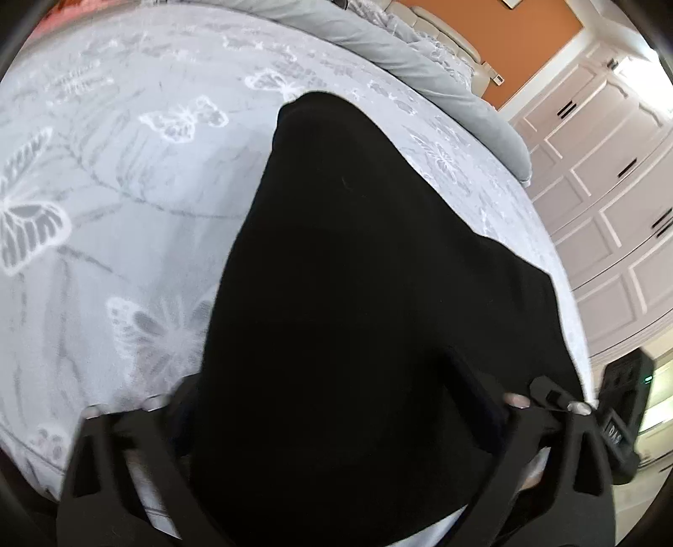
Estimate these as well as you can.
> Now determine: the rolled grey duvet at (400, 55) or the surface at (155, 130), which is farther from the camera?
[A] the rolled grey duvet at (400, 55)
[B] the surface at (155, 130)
A
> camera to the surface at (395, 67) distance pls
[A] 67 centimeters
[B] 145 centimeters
A
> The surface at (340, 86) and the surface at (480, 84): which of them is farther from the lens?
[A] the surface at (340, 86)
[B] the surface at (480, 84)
B
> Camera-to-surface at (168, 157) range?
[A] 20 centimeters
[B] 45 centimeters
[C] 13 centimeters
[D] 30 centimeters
C
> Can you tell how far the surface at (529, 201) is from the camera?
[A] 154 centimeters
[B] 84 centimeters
B
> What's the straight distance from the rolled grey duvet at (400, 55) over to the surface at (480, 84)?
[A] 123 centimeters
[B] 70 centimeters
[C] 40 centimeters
A
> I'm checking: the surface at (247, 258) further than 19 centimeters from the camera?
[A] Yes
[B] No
B
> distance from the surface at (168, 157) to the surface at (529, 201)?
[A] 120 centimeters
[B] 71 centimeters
A
